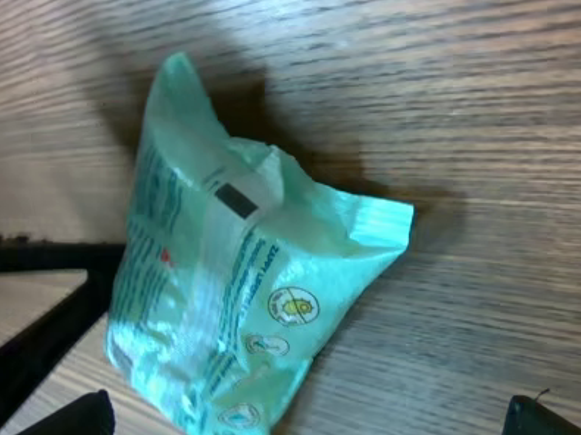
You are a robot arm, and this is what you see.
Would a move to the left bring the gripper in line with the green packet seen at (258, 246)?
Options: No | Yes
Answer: Yes
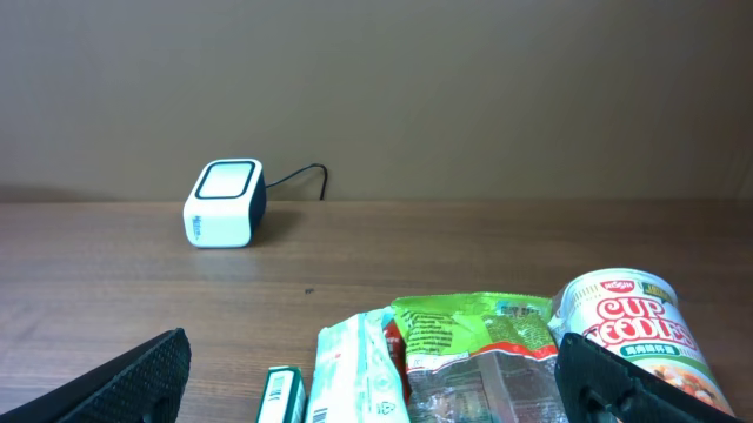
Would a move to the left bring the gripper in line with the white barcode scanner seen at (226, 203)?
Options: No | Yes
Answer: Yes
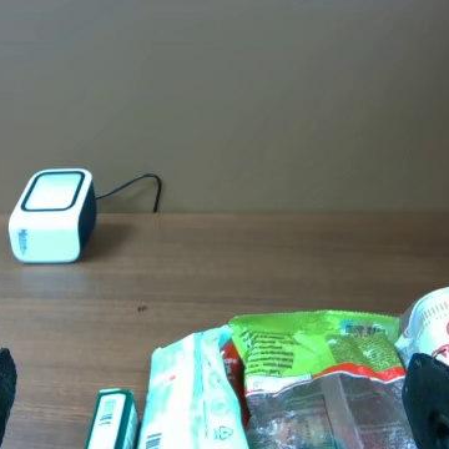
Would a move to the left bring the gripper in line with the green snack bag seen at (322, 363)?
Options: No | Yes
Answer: No
